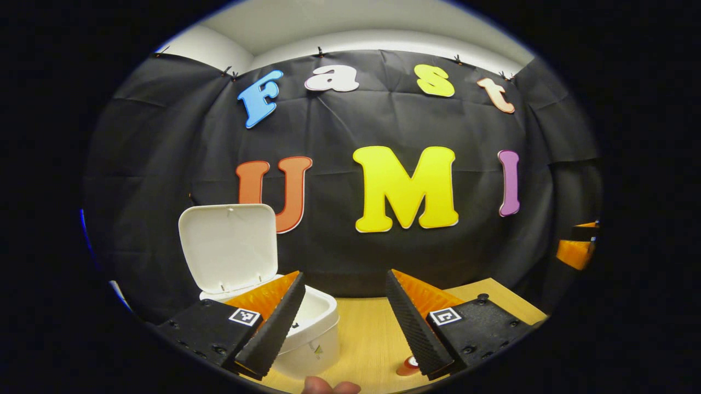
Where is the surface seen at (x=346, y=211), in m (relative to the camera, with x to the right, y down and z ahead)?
(-0.008, 0.036, 0.548)

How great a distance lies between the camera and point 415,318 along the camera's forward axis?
6.9 centimetres

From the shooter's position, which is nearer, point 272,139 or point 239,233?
point 239,233

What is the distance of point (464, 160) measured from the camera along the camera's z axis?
50.9 cm

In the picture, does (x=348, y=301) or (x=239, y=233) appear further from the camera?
(x=348, y=301)

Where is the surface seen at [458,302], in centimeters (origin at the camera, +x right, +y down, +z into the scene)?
(6.9, 7.2, 7.6)

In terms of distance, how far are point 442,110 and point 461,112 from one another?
89 millimetres

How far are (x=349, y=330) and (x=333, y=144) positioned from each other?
68.8 centimetres

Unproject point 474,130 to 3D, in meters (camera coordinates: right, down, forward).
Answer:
(0.482, -0.310, 0.493)

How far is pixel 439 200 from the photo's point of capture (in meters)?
0.521

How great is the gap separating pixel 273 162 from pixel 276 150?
53 millimetres

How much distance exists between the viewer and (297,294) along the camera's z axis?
4.45 inches

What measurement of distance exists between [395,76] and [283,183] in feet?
2.175

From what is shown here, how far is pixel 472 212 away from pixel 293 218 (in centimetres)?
61.5

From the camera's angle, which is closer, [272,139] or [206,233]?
[206,233]

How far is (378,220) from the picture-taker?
1.766 feet

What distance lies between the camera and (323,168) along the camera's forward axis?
562 mm

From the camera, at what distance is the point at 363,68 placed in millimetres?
537

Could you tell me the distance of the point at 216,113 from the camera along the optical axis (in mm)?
574

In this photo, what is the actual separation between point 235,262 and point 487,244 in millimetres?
778

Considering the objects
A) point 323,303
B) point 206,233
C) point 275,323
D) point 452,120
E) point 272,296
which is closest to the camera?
point 275,323

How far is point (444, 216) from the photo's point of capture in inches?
20.42

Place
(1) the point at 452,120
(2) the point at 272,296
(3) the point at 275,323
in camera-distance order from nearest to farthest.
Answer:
(3) the point at 275,323
(2) the point at 272,296
(1) the point at 452,120
